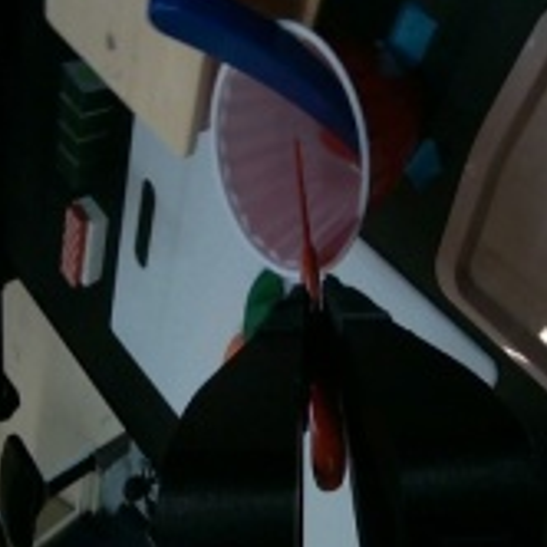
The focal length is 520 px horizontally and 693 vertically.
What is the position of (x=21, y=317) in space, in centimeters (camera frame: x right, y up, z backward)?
(-138.1, -18.2, -287.5)

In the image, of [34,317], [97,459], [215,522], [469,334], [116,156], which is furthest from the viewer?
[34,317]

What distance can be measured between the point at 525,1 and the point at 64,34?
303 mm

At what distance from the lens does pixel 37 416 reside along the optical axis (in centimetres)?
303.0

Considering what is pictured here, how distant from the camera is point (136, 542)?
1.02 metres

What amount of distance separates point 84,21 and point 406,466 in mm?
345

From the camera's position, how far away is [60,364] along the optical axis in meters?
2.63

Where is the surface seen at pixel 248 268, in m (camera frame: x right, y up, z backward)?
(-0.022, 0.004, -0.473)

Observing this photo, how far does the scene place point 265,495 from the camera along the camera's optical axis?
72 millimetres

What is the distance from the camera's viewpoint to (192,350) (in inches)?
21.96

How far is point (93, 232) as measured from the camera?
0.60 metres

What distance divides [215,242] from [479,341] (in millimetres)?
248

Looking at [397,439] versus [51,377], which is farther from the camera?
[51,377]

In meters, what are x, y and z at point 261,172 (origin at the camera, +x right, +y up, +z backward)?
(-0.007, 0.046, -0.318)

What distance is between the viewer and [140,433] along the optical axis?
679 mm

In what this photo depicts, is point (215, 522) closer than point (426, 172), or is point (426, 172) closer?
point (215, 522)

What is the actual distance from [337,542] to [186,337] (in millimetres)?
217

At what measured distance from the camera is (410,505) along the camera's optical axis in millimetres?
72

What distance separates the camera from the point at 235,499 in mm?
73

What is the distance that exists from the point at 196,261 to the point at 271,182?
0.21 m

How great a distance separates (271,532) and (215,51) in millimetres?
203

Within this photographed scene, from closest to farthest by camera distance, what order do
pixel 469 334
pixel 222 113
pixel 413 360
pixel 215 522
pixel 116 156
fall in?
pixel 215 522 < pixel 413 360 < pixel 222 113 < pixel 469 334 < pixel 116 156
